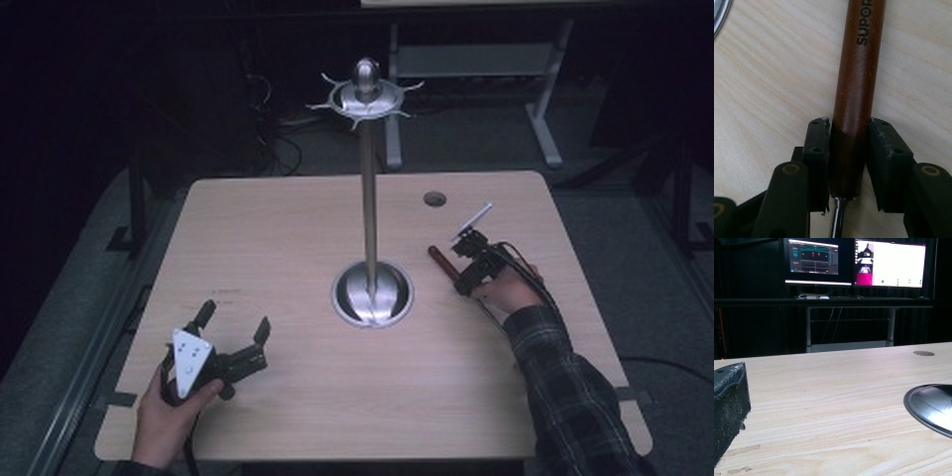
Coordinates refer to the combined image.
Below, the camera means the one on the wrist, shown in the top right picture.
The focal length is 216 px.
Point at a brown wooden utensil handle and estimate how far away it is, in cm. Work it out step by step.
Pixel: (860, 74)
Edges: (836, 95), (872, 100)
Size in pixels = √((872 − 836)² + (100 − 95)²) = 36 px
Physical size ≈ 1.4 cm
Distance from the camera = focal length × physical size ÷ size in pixels = 216 × 1.4 ÷ 36 = 8.4 cm
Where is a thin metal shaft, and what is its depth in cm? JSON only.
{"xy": [838, 218], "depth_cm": 8.6}
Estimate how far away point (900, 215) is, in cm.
11.1
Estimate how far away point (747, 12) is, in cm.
11.7
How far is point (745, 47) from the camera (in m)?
0.12
